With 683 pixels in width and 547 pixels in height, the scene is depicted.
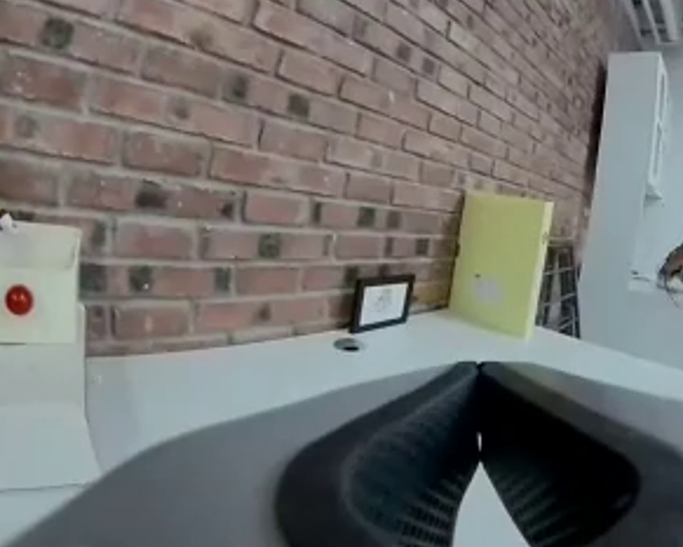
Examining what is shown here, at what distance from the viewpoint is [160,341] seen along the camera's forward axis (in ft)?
1.843

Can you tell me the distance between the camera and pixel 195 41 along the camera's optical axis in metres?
0.452

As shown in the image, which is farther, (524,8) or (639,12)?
(639,12)

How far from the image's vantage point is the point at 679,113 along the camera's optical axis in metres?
1.550

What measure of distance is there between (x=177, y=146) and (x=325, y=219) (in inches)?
10.83

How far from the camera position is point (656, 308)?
1.138 meters

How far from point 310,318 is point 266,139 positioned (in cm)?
33.1

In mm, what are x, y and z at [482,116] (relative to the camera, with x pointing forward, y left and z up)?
(822, -356, 416)

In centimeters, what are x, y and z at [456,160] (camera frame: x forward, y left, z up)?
(81.4, -27.4, 27.7)

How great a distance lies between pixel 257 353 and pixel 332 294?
7.12 inches

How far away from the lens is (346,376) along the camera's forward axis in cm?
57.2

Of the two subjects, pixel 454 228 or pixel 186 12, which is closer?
pixel 186 12

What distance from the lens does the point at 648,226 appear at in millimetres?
1837

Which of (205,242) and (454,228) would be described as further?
(454,228)

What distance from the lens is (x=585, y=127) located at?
1251 mm

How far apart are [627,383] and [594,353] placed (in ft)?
0.473

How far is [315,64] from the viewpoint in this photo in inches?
21.79

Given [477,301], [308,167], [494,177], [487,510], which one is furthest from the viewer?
[494,177]

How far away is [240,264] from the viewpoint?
0.601 metres

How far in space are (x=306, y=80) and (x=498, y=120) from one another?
60.1cm

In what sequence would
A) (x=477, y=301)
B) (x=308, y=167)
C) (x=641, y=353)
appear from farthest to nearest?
(x=641, y=353) → (x=477, y=301) → (x=308, y=167)

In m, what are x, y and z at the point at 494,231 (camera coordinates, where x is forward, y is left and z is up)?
(0.788, -0.357, 0.094)

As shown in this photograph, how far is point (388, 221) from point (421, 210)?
98 mm
